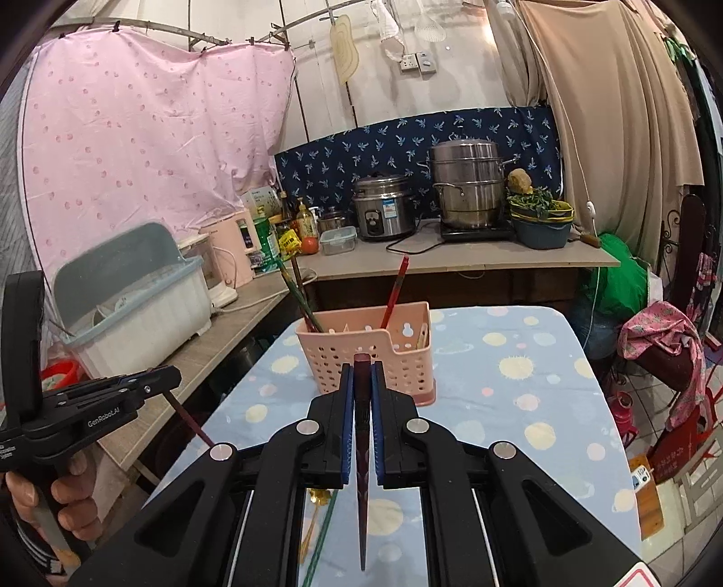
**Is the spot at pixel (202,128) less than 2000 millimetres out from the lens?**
yes

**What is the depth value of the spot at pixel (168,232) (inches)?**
It's roughly 24.1 inches from the lens.

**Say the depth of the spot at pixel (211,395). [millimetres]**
783 millimetres, roughly.

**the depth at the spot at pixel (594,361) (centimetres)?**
Approximately 89.5 centimetres.

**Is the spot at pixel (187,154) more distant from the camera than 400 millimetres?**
yes

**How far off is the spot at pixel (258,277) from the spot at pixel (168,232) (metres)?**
About 0.382 metres apart.

